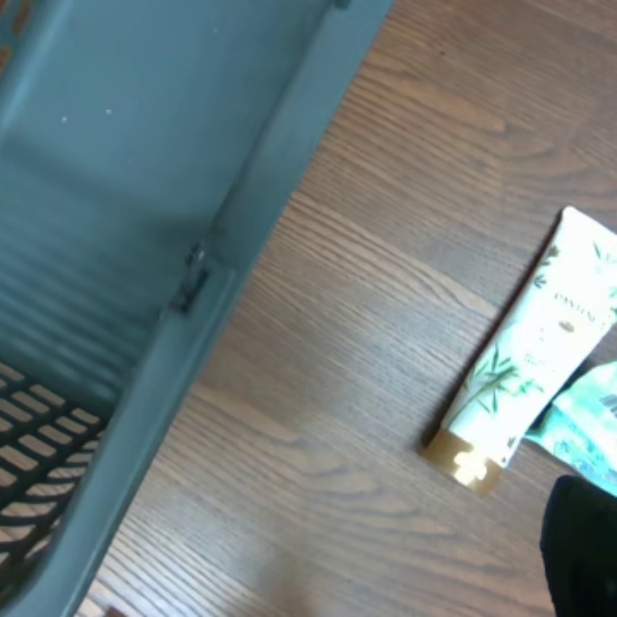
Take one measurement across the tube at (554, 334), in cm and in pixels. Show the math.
Real span ≈ 21.2 cm
Endpoints: (463, 484), (615, 236)
Span in pixels = sqrt((615 - 463)^2 + (484 - 236)^2) = 291 px
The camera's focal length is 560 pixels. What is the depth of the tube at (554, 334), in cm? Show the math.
Distance from the camera = focal length * real span / span in pixels = 560 * 21.2 / 291 = 40.8 cm
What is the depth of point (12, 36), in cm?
44.4
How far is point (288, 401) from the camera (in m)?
0.432
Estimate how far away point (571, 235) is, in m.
0.401
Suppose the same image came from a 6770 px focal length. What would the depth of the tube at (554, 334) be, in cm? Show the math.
Distance from the camera = focal length * real span / span in pixels = 6770 * 21.2 / 291 = 493.2 cm
